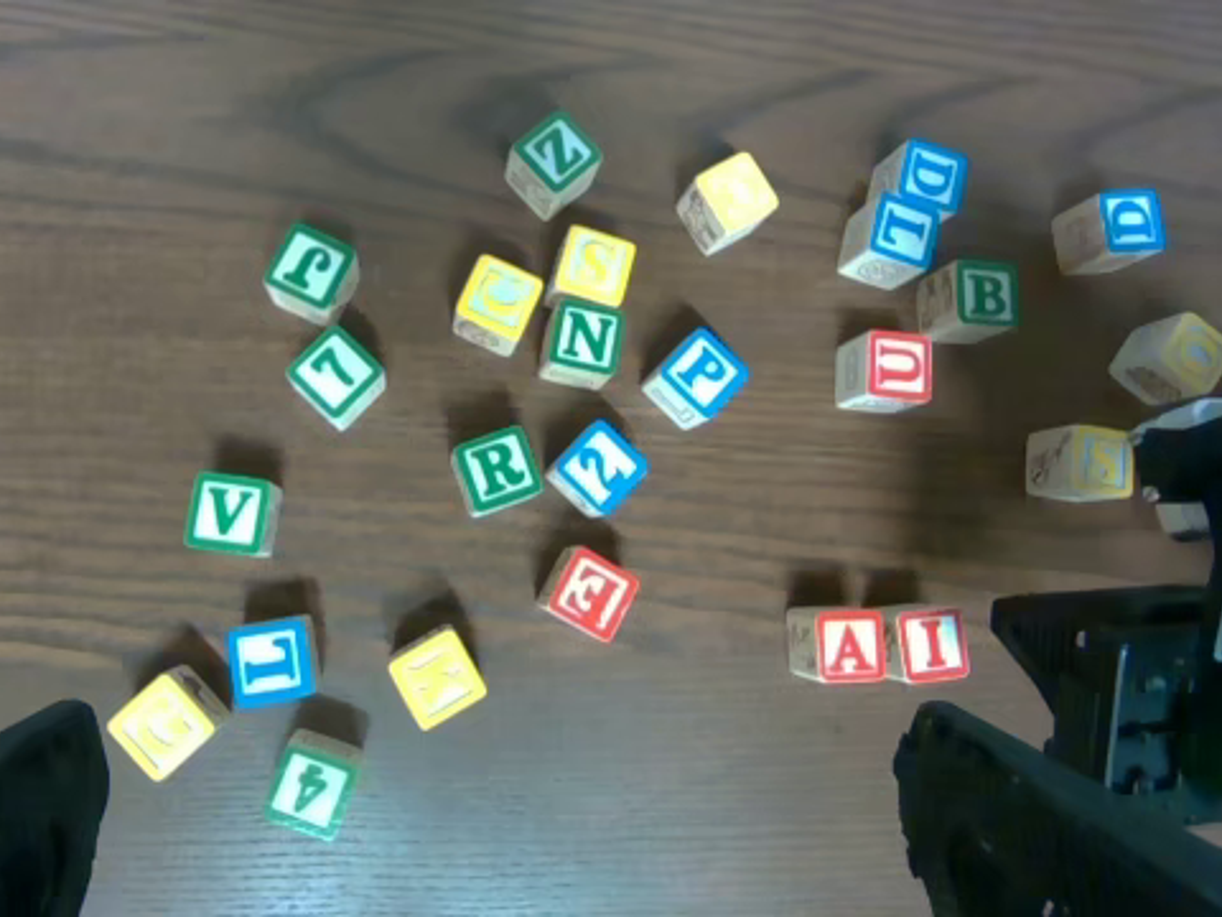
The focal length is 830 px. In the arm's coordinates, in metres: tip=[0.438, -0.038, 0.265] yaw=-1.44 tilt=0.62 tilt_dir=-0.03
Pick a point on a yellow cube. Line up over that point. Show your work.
Yellow cube: pixel (434, 673)
Going straight down, the gripper lands at: (420, 637)
Gap right in the image ≈ 0.006 m
Gap up in the image ≈ -0.014 m
Image right, in the arm's axes = (cos(yaw), sin(yaw)) = (cos(-1.44), sin(-1.44)) = (0.130, -0.991)
Image up, in the arm's axes = (-sin(yaw), cos(yaw)) = (0.991, 0.130)
Move = gap right · image right + gap up · image up = 0.006 · (0.130, -0.991) + (-0.014) · (0.991, 0.130) = (-0.013, -0.008) m
New position = tip + move = (0.438, -0.038) + (-0.013, -0.008) = (0.425, -0.046) m
Length of the move = √((-0.013)² + (-0.008)²) = 0.015 m
Already lined up (within 0.02 m)? 0.015 < 0.02, so yes
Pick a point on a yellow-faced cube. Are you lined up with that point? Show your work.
Yellow-faced cube: pixel (497, 304)
Going straight down, the gripper lands at: (420, 637)
Gap right in the image ≈ 0.029 m
Gap up in the image ≈ 0.138 m
Image right, in the arm's axes = (cos(yaw), sin(yaw)) = (cos(-1.44), sin(-1.44)) = (0.130, -0.991)
Image up, in the arm's axes = (-sin(yaw), cos(yaw)) = (0.991, 0.130)
Move = gap right · image right + gap up · image up = 0.029 · (0.130, -0.991) + 0.138 · (0.991, 0.130) = (0.141, -0.011) m
New position = tip + move = (0.438, -0.038) + (0.141, -0.011) = (0.579, -0.049) m
Length of the move = √(0.141² + (-0.011)²) = 0.141 m
Lined up (within 0.02 m)? 0.141 ≥ 0.02, so no
